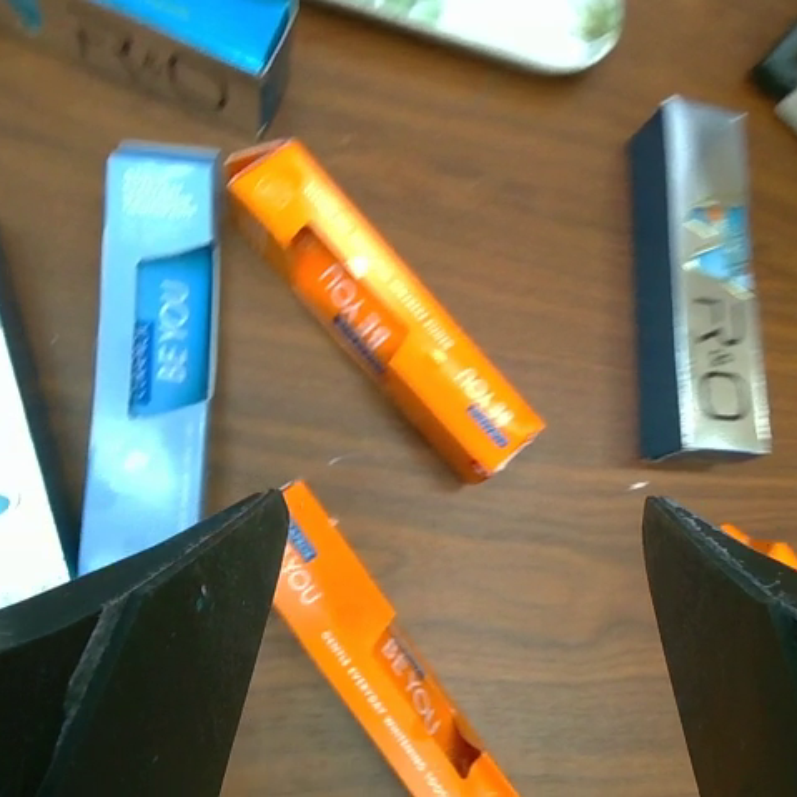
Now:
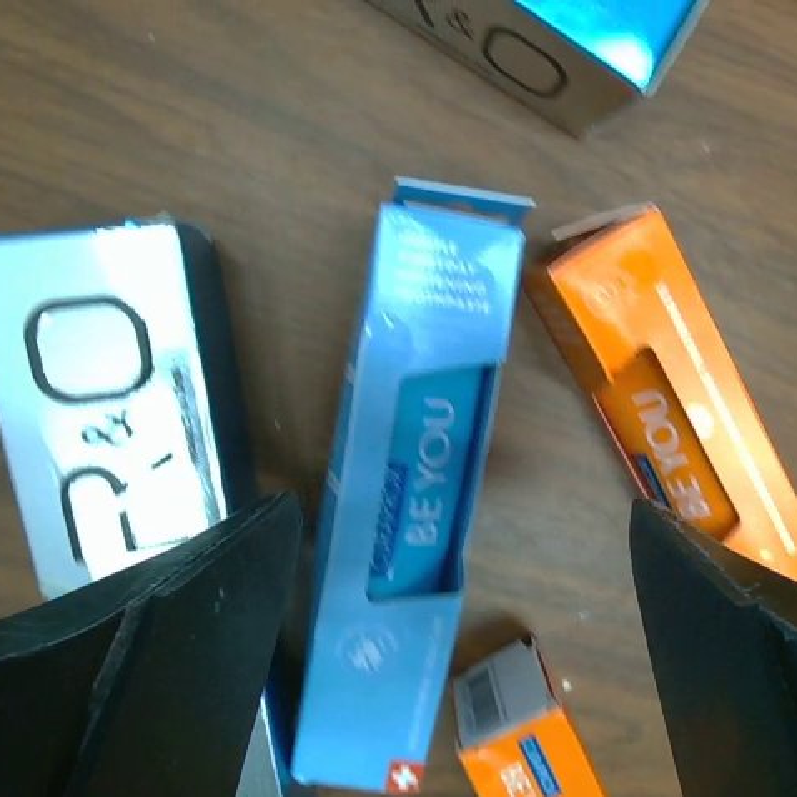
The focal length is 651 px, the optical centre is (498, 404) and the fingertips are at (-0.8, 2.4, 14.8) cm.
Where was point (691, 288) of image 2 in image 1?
[330, 186]
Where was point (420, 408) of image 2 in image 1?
[158, 286]
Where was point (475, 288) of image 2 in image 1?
[181, 201]
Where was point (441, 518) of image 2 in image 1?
[188, 361]
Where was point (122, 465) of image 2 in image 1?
out of view
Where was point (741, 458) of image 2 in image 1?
[393, 288]
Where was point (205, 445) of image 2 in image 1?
out of view
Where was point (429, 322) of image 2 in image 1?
[152, 226]
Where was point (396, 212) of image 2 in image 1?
[120, 159]
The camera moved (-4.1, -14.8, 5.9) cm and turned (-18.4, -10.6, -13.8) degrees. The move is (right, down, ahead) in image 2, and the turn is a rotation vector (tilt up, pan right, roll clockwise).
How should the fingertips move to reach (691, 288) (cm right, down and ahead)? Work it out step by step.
Match in image 1: (330, 186)
Lens distortion: small
Without the rotation = (330, 186) rotated by (18.4, 10.6, 13.8) degrees = (528, -101)
Disparity in y = -101 − 288 = -389 px
Pixels from centre = -101 − 404 = -505 px
Depth = (focal length × move down − pixels from centre × move ahead) ÷ disparity = (651 × (-14.8) − (-505) × 5.9) ÷ (-389) = (-9634.8 − (-2979.5)) ÷ (-389) = -6655.3 ÷ (-389) = 17.1 cm
Right of the camera = (x − centre x) × depth ÷ focal length = (691 − 498) × 17.1 ÷ 651 = 5.1 cm
Down from the camera = (y − centre y) × depth ÷ focal length = (288 − 404) × 17.1 ÷ 651 = -3.0 cm
From the fingertips = (right, down, depth) − fingertips = (5.1, -3.0, 17.1) − (-0.8, 2.4, 14.8) = (5.9, -5.4, 2.3) cm
Between the fingers? no
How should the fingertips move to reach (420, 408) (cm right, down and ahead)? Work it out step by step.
Match in image 1: (158, 286)
Lens distortion: small
Without the rotation = (158, 286) rotated by (18.4, 10.6, 13.8) degrees = (330, -4)
Disparity in y = -4 − 408 = -412 px
Pixels from centre = -4 − 404 = -408 px
Depth = (focal length × move down − pixels from centre × move ahead) ÷ disparity = (651 × (-14.8) − (-408) × 5.9) ÷ (-412) = (-9634.8 − (-2407.2)) ÷ (-412) = -7227.6 ÷ (-412) = 17.5 cm
Right of the camera = (x − centre x) × depth ÷ focal length = (420 − 498) × 17.5 ÷ 651 = -2.1 cm
Down from the camera = (y − centre y) × depth ÷ focal length = (408 − 404) × 17.5 ÷ 651 = 0.1 cm
From the fingertips = (right, down, depth) − fingertips = (-2.1, 0.1, 17.5) − (-0.8, 2.4, 14.8) = (-1.3, -2.3, 2.7) cm
Between the fingers? no
